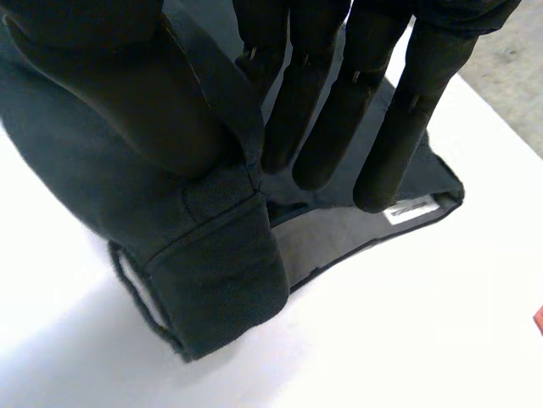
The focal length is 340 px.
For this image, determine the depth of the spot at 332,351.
0.217 m
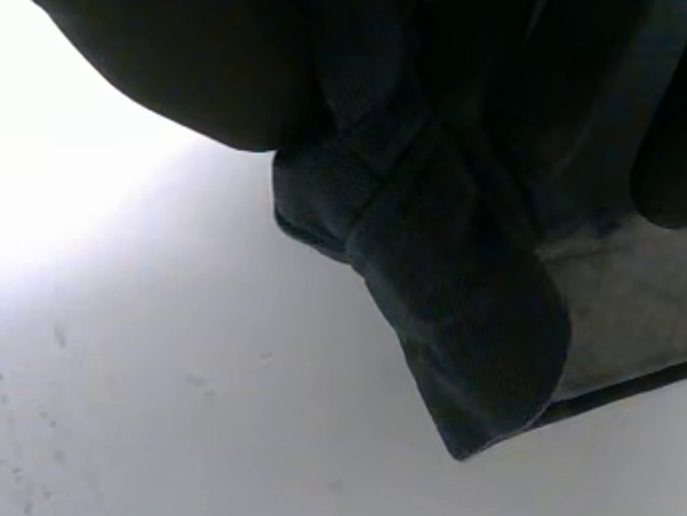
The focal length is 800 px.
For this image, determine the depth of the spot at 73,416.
0.187 m
